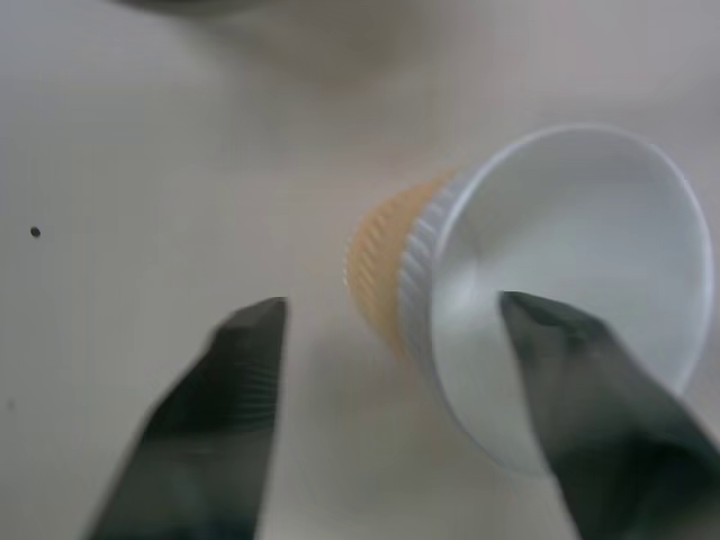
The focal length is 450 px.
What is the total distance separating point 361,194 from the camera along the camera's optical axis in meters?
0.167

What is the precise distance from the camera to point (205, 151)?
0.487ft

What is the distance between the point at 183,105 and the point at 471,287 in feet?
0.384

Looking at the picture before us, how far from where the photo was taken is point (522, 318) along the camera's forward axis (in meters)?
0.091

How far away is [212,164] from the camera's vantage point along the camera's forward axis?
0.150m

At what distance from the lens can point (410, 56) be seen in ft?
0.541

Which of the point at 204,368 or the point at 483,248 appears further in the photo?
the point at 483,248

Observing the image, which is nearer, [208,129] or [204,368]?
[204,368]

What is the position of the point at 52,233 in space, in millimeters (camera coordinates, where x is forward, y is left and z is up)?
(141, 96, 12)

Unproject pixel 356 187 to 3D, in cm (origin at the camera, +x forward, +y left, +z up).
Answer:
(16.6, -0.1, 3.1)

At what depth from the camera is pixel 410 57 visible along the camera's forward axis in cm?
16.5

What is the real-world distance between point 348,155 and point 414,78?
0.039m

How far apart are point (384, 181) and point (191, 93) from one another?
7.3cm

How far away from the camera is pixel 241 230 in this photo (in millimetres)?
155

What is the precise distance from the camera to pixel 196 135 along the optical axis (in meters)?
0.147

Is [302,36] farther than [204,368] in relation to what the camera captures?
Yes

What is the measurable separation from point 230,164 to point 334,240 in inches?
1.78

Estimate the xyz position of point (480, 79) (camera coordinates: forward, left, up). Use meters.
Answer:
(0.176, -0.050, 0.076)

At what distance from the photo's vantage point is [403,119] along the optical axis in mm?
168

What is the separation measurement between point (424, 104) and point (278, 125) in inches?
2.24

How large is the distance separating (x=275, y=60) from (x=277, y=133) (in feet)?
0.080
